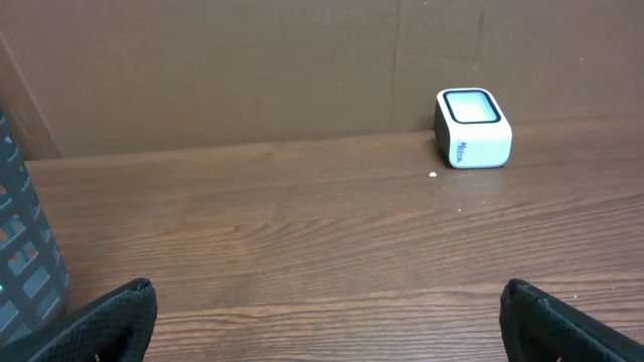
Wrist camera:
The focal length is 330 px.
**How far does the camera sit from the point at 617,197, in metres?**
I'd estimate 0.410 metres.

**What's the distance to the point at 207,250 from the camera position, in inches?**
Roughly 14.5 inches.

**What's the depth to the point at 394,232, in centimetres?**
Depth: 37.6 centimetres.

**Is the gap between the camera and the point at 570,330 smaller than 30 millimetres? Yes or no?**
No.

